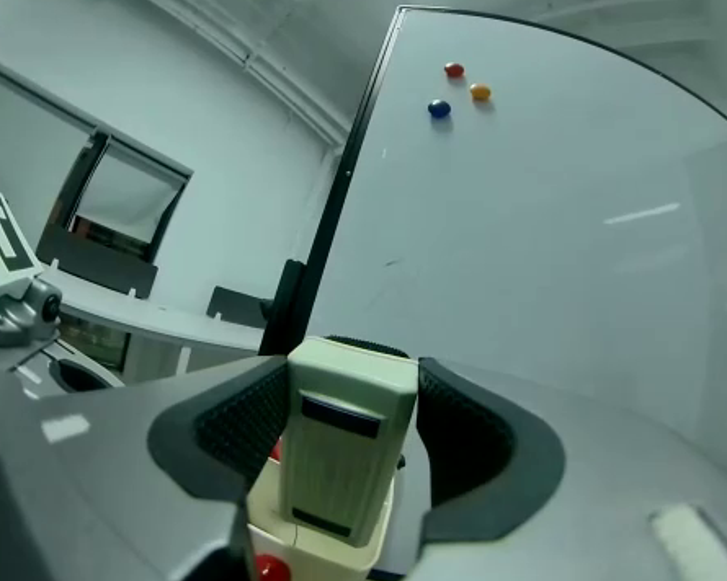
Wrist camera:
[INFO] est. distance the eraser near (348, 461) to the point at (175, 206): 2.25 m
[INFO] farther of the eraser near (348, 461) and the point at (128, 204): the point at (128, 204)
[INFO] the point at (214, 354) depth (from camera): 1.71 m
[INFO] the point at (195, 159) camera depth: 1.59 m
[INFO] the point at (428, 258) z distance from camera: 0.23 m
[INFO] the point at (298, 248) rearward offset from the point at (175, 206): 0.69 m
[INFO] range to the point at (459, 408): 0.07 m
